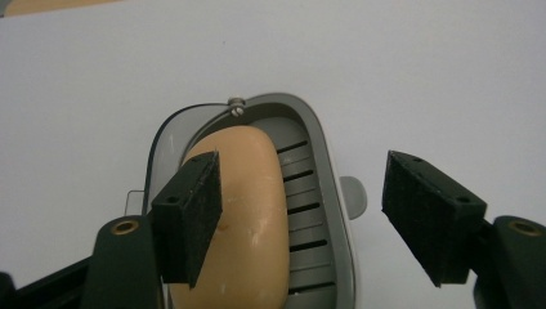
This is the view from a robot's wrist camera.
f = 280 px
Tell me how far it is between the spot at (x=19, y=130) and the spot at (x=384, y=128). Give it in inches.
about 10.3 in
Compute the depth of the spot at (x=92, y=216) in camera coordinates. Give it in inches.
about 6.7 in
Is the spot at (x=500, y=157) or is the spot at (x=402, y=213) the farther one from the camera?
the spot at (x=500, y=157)
